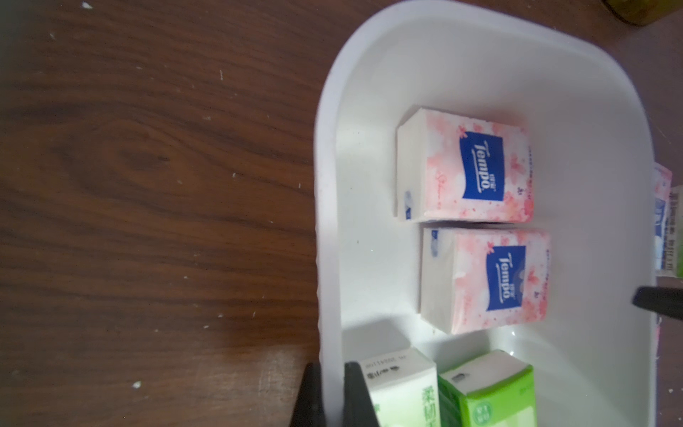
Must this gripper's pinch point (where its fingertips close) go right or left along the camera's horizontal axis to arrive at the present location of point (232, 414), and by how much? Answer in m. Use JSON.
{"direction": "left", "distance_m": 0.056}

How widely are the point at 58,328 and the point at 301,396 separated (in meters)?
0.112

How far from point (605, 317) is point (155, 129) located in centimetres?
25.0

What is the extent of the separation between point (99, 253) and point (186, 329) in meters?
0.049

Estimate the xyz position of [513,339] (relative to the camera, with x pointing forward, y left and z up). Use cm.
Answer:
(16.8, -12.1, -7.0)

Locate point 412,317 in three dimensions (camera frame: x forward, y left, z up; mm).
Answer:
(142, -42, -47)

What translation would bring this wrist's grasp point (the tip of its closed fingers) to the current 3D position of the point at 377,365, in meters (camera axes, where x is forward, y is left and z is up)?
(0.026, -0.018, -0.013)

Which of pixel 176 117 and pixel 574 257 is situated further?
pixel 574 257

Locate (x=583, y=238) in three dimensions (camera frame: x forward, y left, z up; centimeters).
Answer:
(13.8, -13.9, -0.3)

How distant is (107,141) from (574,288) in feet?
0.839

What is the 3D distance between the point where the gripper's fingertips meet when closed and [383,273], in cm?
5.6

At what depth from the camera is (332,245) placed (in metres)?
0.071

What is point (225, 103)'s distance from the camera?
11.9 cm

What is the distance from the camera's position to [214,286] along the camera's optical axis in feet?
0.391

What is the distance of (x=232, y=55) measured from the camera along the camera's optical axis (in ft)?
0.394

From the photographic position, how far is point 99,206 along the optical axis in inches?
4.15

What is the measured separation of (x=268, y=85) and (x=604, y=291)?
21.0cm

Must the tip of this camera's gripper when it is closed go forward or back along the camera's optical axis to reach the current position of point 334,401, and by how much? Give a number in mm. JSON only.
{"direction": "back", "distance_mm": 26}

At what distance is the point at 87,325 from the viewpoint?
0.344 feet

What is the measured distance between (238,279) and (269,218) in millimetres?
33

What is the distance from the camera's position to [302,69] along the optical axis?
5.12 inches

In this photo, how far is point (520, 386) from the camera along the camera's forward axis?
5.17 inches

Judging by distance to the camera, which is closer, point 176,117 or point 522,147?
point 176,117

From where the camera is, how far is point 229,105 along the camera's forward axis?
120 mm
